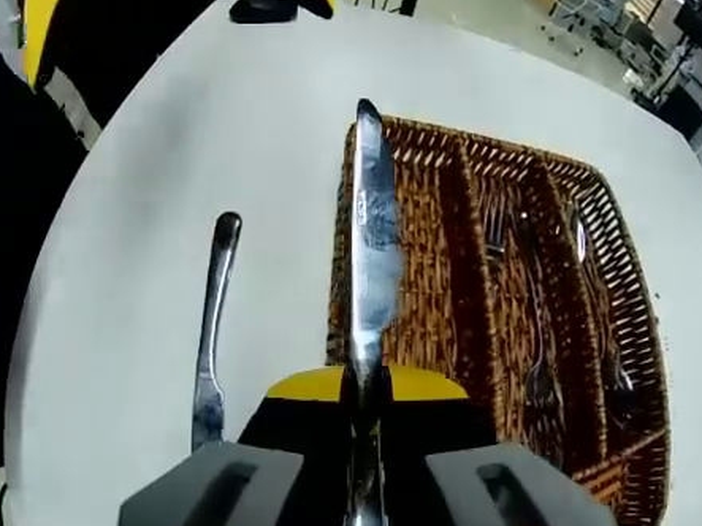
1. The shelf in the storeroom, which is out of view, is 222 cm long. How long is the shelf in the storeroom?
The shelf in the storeroom is 222 cm long.
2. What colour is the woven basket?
Brown
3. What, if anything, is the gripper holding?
The gripper is holding a metal table knife.
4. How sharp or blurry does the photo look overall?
Somewhat soft and slightly blurry
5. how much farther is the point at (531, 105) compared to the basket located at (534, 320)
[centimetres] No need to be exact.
~14 cm
